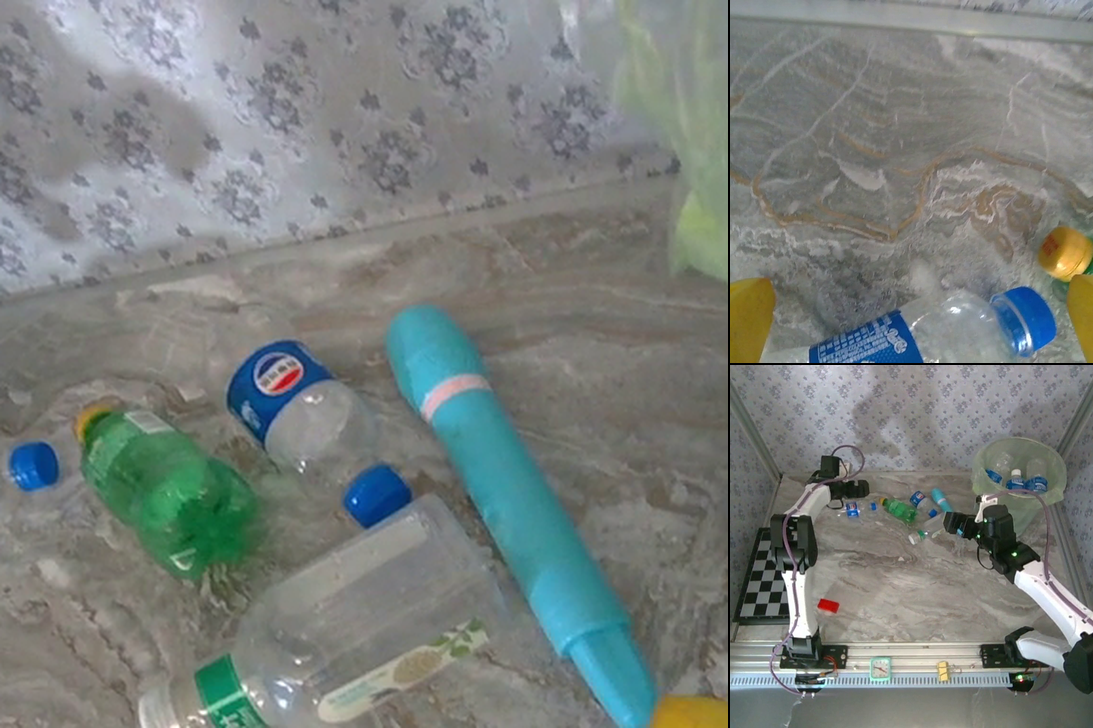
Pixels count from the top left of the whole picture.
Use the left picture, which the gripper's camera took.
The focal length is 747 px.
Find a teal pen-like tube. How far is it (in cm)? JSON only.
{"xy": [517, 505], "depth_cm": 32.8}
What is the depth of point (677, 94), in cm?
11.2
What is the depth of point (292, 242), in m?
0.581
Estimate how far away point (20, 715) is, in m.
0.406
